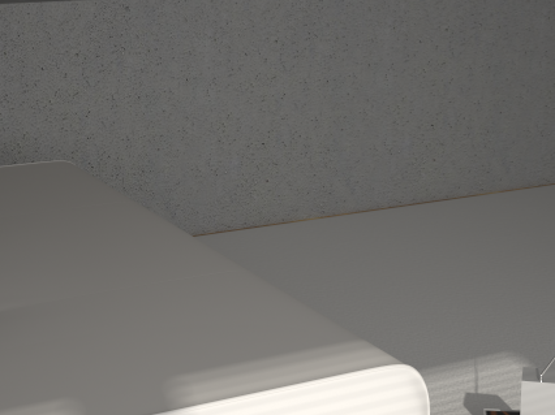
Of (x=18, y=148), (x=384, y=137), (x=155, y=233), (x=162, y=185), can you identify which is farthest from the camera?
(x=384, y=137)

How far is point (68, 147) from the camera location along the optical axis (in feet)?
15.0

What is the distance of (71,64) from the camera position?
14.8 ft

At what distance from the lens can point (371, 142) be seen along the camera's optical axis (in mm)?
5228

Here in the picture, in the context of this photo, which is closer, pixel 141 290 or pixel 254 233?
pixel 141 290

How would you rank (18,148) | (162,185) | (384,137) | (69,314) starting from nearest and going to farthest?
(69,314), (18,148), (162,185), (384,137)

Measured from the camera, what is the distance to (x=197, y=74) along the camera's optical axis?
4.77m

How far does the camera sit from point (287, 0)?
4882 mm

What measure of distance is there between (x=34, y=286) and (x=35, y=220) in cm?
60

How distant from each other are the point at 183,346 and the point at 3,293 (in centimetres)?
55

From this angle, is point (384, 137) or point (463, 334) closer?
point (463, 334)

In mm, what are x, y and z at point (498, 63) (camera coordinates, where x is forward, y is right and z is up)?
(5453, 1045, 684)

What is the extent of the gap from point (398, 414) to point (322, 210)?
3111 millimetres

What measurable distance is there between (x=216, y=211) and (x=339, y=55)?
0.87 meters

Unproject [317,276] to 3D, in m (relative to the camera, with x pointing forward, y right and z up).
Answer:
(4.33, 0.15, -0.26)

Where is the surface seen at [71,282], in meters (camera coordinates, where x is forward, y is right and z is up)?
(2.60, -0.47, -0.17)

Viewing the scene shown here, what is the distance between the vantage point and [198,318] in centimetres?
236

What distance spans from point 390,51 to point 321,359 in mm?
3221

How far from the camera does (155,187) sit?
4793 mm

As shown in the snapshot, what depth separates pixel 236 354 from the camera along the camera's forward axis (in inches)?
85.1

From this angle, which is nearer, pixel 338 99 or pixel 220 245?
pixel 220 245

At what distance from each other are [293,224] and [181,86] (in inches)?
31.8

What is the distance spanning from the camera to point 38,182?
360 centimetres
